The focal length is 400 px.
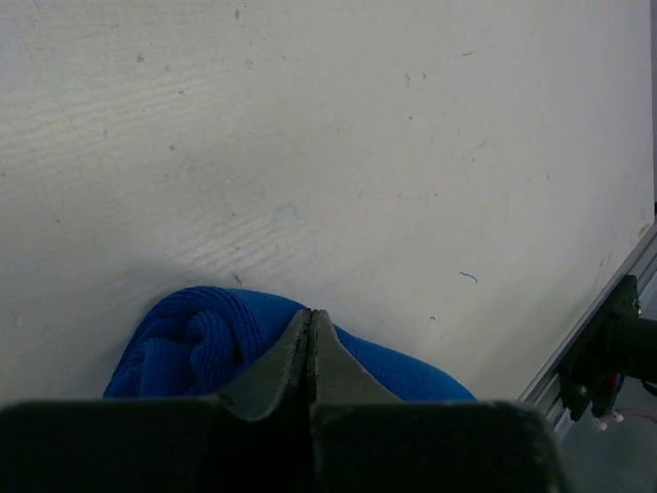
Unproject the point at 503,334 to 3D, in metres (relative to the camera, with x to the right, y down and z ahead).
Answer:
(0.131, 0.066, 0.309)

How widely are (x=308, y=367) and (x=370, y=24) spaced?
178 mm

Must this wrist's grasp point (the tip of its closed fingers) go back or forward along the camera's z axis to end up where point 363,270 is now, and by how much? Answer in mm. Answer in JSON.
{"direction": "forward", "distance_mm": 61}

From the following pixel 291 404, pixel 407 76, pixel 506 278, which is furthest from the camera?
pixel 506 278

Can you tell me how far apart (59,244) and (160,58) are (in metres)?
0.072

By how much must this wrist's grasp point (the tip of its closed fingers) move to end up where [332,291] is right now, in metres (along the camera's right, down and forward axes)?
(0.007, -0.004, 0.049)

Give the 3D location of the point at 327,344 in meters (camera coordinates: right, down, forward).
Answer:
(-0.002, 0.025, 0.107)

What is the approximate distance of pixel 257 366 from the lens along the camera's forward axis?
0.093 metres

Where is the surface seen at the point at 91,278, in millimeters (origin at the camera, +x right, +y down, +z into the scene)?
(-81, 10, 132)

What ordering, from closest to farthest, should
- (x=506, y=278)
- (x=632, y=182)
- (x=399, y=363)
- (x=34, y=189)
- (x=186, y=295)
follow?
(x=34, y=189), (x=186, y=295), (x=399, y=363), (x=506, y=278), (x=632, y=182)

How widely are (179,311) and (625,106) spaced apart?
51.9 centimetres

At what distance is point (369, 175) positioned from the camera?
8.12 inches

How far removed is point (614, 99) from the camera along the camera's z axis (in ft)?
1.378

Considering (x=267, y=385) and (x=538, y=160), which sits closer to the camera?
(x=267, y=385)

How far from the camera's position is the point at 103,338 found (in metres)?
0.135

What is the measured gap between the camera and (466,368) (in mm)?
280

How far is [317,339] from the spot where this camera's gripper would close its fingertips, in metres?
0.037

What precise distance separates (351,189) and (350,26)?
0.078 metres

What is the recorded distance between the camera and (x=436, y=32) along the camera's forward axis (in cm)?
23.1

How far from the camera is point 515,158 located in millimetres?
300

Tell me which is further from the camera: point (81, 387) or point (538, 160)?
point (538, 160)

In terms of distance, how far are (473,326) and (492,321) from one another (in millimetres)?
25

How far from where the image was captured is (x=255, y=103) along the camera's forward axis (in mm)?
164

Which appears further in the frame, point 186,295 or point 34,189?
point 186,295

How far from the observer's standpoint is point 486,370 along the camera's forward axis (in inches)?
11.70

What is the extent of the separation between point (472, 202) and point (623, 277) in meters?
0.337

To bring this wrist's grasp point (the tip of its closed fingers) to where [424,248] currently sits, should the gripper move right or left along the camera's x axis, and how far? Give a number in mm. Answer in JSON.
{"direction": "right", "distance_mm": 61}
